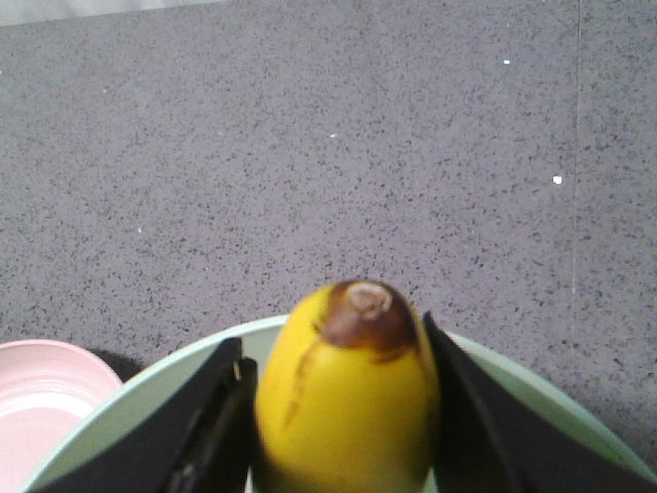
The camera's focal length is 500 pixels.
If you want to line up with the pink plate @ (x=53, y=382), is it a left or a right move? I'm going with left.
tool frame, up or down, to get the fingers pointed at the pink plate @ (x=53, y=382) It's down.
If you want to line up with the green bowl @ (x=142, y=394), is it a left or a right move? I'm going with left.
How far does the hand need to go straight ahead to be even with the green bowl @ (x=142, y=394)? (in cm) Still 3.9 cm.
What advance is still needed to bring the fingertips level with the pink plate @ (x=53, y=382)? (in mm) Looks like 132 mm.
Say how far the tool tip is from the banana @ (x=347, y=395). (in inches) My estimate: 1.5 in.
